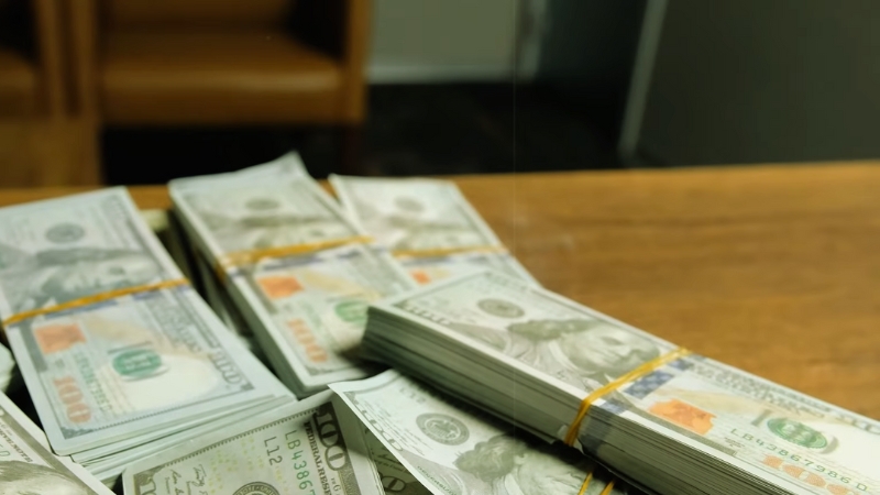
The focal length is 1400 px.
Would a 11 cm slot accommodate the hundred-dollar bill located at (x=283, y=279) widthwise? yes
What does the rubber band around bill stack located at (x=279, y=252) measure lengthwise? Roughly is fine. roughly 7 cm
Find the depth of the rubber band around bill stack located at (x=279, y=252). Roughly is fine. roughly 59 cm
